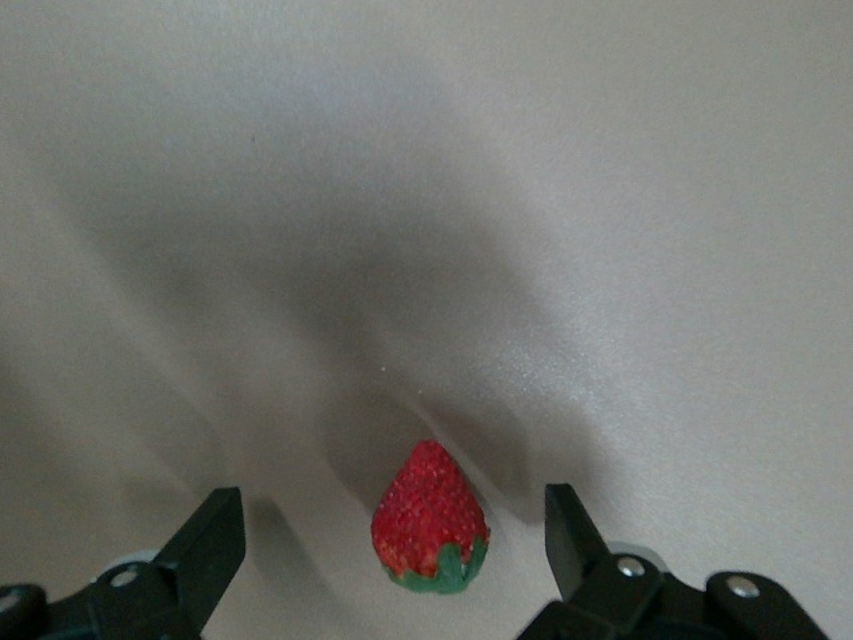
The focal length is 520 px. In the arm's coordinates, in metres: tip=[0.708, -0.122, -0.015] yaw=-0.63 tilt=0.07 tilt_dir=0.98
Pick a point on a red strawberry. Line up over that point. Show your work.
Red strawberry: pixel (431, 532)
Where the gripper would land: (395, 509)
Error right in the picture ≈ 0.011 m
Error up in the picture ≈ 0.007 m (measured parallel to the ground, though from here the point appears below the landing spot)
Picture right, in the arm's axes = (cos(yaw), sin(yaw)) = (cos(-0.63), sin(-0.63)) = (0.808, -0.589)
Picture up, in the arm's axes = (-sin(yaw), cos(yaw)) = (0.589, 0.808)
Move = error right · picture right + error up · picture up = 0.011 · (0.808, -0.589) + 0.007 · (0.589, 0.808) = (0.013, -0.001) m
New position = tip + move = (0.708, -0.122) + (0.013, -0.001) = (0.721, -0.123) m
Length of the move = √(0.013² + (-0.001)²) = 0.013 m
Lined up to begin with (within 0.02 m)? 0.013 < 0.02, so yes
